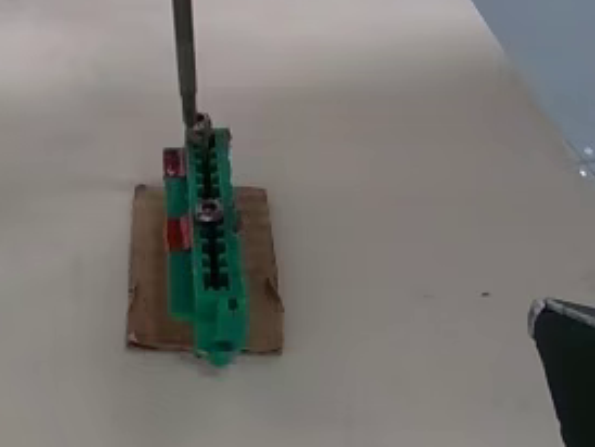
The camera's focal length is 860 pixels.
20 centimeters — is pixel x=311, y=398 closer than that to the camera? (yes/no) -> yes
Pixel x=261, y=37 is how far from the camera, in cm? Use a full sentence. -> From the lens, pixel x=261, y=37 is about 20.8 centimeters away.
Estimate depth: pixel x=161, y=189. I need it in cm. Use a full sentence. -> Measured from the camera, pixel x=161, y=189 is 16.7 centimeters away.
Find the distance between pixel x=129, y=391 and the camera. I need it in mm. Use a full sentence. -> Along the camera's viewing axis, pixel x=129, y=391 is 136 millimeters out.
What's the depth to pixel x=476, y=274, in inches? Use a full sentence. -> The z-distance from the camera to pixel x=476, y=274 is 6.5 inches.
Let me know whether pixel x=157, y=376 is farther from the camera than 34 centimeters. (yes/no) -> no
